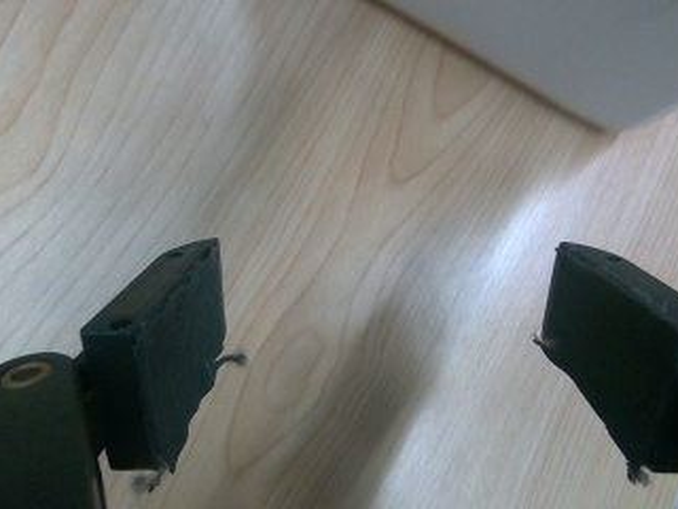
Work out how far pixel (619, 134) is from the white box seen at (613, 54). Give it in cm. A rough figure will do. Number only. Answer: 4
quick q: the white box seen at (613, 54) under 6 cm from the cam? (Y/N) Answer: N
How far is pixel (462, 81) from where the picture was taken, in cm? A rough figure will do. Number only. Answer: 16
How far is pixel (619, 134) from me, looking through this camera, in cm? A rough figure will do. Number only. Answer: 16
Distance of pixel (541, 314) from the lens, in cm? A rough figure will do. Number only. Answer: 15
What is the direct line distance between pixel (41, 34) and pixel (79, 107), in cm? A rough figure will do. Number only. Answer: 3
